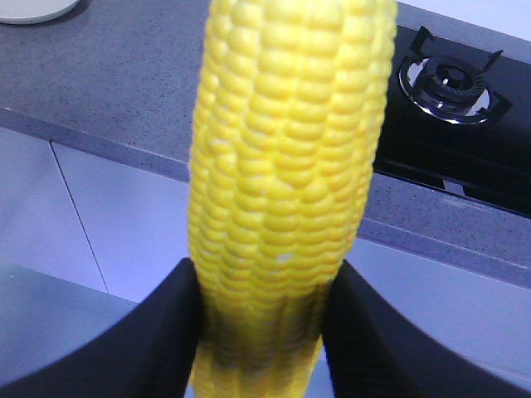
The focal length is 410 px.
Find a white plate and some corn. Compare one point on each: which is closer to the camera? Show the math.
White plate: at (15, 12), depth ≈ 59.6 cm
Corn: at (288, 114), depth ≈ 7.9 cm
Comparison: 7.9 < 59.6
Answer: corn
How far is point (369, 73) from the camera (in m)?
0.081
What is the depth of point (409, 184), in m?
0.552
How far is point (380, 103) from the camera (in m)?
0.089
